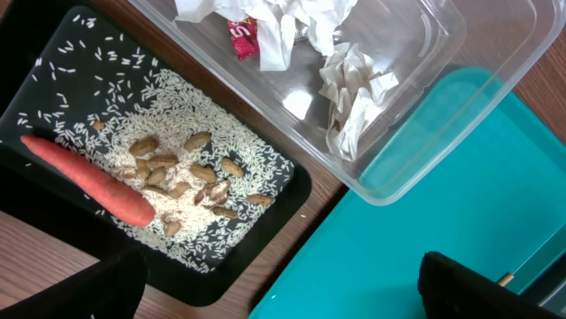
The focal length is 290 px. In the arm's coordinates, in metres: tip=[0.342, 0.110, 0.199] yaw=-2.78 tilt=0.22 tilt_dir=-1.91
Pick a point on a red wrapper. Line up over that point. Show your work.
Red wrapper: at (242, 29)
Where the gripper would land: (253, 136)
Gap right in the picture ≈ -0.009 m
Gap up in the picture ≈ 0.093 m
Picture right, in the arm's axes = (cos(yaw), sin(yaw)) = (cos(-2.78), sin(-2.78)) = (-0.935, -0.354)
Picture up, in the arm's axes = (-sin(yaw), cos(yaw)) = (0.354, -0.935)
Move = gap right · picture right + gap up · picture up = -0.009 · (-0.935, -0.354) + 0.093 · (0.354, -0.935) = (0.041, -0.084) m
New position = tip + move = (0.342, 0.110) + (0.041, -0.084) = (0.383, 0.026) m
Distance to move = √(0.041² + (-0.084)²) = 0.093 m
Already lined up (within 0.02 m)? 0.093 ≥ 0.02, so no
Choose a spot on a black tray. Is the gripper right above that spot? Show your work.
Black tray: at (59, 213)
Where the gripper would land: (253, 136)
Gap right in the picture ≈ -0.187 m
Gap up in the picture ≈ -0.070 m
Picture right, in the arm's axes = (cos(yaw), sin(yaw)) = (cos(-2.78), sin(-2.78)) = (-0.935, -0.354)
Picture up, in the arm's axes = (-sin(yaw), cos(yaw)) = (0.354, -0.935)
Move = gap right · picture right + gap up · picture up = -0.187 · (-0.935, -0.354) + (-0.070) · (0.354, -0.935) = (0.150, 0.132) m
New position = tip + move = (0.342, 0.110) + (0.150, 0.132) = (0.492, 0.242) m
Distance to move = √(0.150² + 0.132²) = 0.200 m
Lined up (within 0.02 m)? 0.200 ≥ 0.02, so no
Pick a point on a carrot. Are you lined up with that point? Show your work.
Carrot: at (120, 199)
Where the gripper would land: (253, 136)
Gap right in the picture ≈ -0.127 m
Gap up in the picture ≈ -0.055 m
Picture right, in the arm's axes = (cos(yaw), sin(yaw)) = (cos(-2.78), sin(-2.78)) = (-0.935, -0.354)
Picture up, in the arm's axes = (-sin(yaw), cos(yaw)) = (0.354, -0.935)
Move = gap right · picture right + gap up · picture up = -0.127 · (-0.935, -0.354) + (-0.055) · (0.354, -0.935) = (0.099, 0.096) m
New position = tip + move = (0.342, 0.110) + (0.099, 0.096) = (0.441, 0.206) m
Distance to move = √(0.099² + 0.096²) = 0.138 m
Lined up (within 0.02 m)? 0.138 ≥ 0.02, so no
